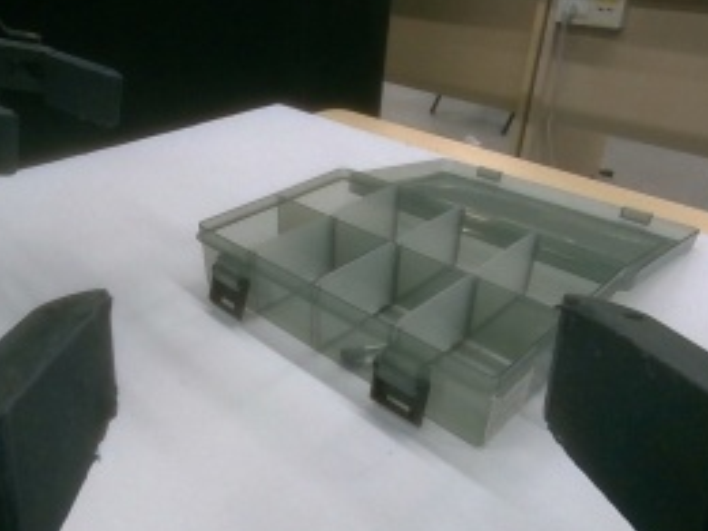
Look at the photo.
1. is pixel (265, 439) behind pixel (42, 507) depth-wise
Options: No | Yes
Yes
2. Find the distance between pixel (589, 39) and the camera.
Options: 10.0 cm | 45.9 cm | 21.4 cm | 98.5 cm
98.5 cm
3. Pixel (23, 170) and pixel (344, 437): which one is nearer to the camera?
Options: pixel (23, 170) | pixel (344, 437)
pixel (344, 437)
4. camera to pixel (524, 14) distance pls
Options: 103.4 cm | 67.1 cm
103.4 cm
